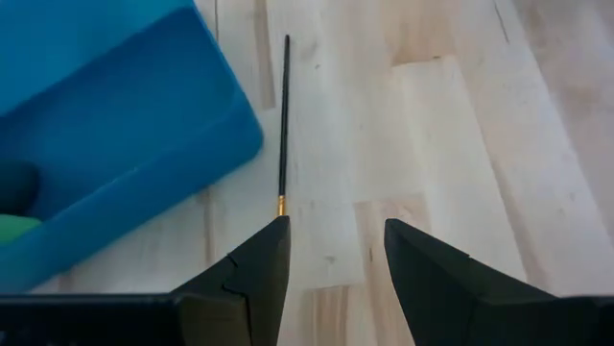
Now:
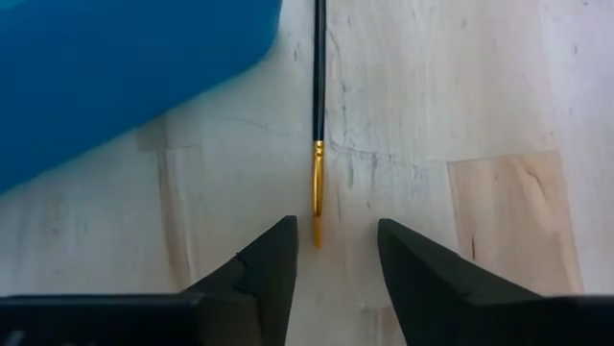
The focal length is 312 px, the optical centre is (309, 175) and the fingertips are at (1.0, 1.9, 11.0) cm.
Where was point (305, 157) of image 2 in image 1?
[275, 204]
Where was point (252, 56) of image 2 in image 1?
[249, 155]
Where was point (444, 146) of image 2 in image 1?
[351, 195]
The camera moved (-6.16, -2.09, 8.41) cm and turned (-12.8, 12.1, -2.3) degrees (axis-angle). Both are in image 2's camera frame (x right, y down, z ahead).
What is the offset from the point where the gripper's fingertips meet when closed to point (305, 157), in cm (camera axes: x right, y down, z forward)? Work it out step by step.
Same point in image 1: (275, 204)
Lens distortion: small
Without the rotation = (275, 204) rotated by (12.8, -12.1, 2.3) degrees = (205, 131)
Parallax in x = 205 - 305 = -100 px
Pixels from centre = 205 - 309 = -104 px
Depth = (focal length * move right - pixels from centre * move ahead) / parallax = (312 * (-6.16) - (-104) * 8.41) / (-100) = (-1921.92 - (-874.64)) / (-100) = -1047.28 / (-100) = 10.5 cm
Right of the camera = (x - centre x) * depth / focal length = (305 - 309) * 10.5 / 312 = -0.1 cm
Down from the camera = (y - centre y) * depth / focal length = (157 - 175) * 10.5 / 312 = -0.6 cm
Offset = (right, down, depth) - fingertips = (-0.1, -0.6, 10.5) - (1.0, 1.9, 11.0) = (-1.1, -2.5, -0.5) cm
Between the fingers? no
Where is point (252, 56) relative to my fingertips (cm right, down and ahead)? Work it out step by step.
Same point in image 1: (249, 155)
Lens distortion: small
Without the rotation = (249, 155) rotated by (12.8, -12.1, 2.3) degrees = (175, 74)
Parallax in x = 175 - 252 = -77 px
Pixels from centre = 175 - 309 = -134 px
Depth = (focal length * move right - pixels from centre * move ahead) / parallax = (312 * (-6.16) - (-134) * 8.41) / (-77) = (-1921.92 - (-1126.94)) / (-77) = -794.98 / (-77) = 10.3 cm
Right of the camera = (x - centre x) * depth / focal length = (252 - 309) * 10.3 / 312 = -1.9 cm
Down from the camera = (y - centre y) * depth / focal length = (56 - 175) * 10.3 / 312 = -3.9 cm
Offset = (right, down, depth) - fingertips = (-1.9, -3.9, 10.3) - (1.0, 1.9, 11.0) = (-2.9, -5.8, -0.7) cm
Between the fingers? no
